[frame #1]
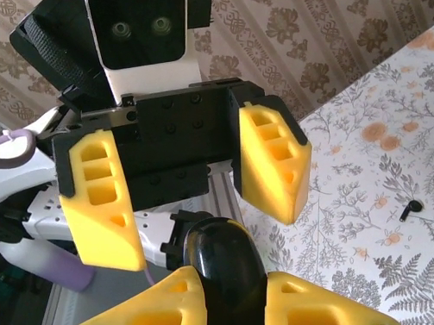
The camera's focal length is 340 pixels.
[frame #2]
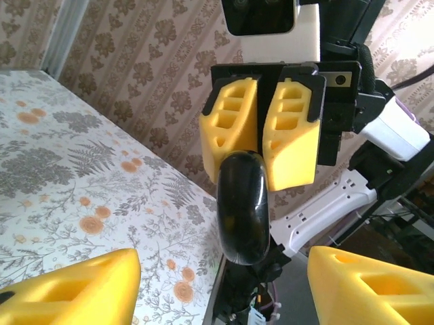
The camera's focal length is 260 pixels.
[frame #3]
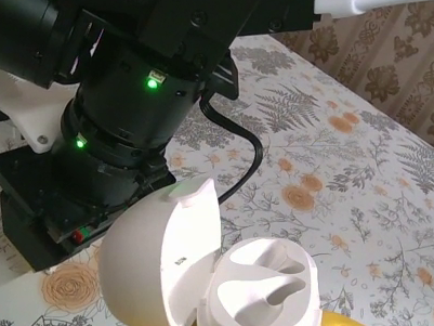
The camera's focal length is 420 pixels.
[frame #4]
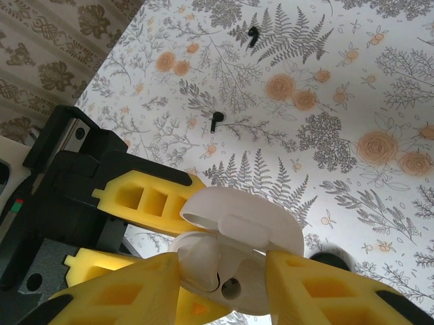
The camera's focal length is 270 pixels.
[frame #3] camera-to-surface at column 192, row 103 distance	220 mm
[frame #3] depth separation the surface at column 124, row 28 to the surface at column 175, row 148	281 mm
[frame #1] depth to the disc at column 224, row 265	86 mm
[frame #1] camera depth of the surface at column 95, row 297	738 mm
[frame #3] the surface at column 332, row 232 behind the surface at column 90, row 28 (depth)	247 mm
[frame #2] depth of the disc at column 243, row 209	99 mm
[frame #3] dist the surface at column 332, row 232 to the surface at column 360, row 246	33 mm
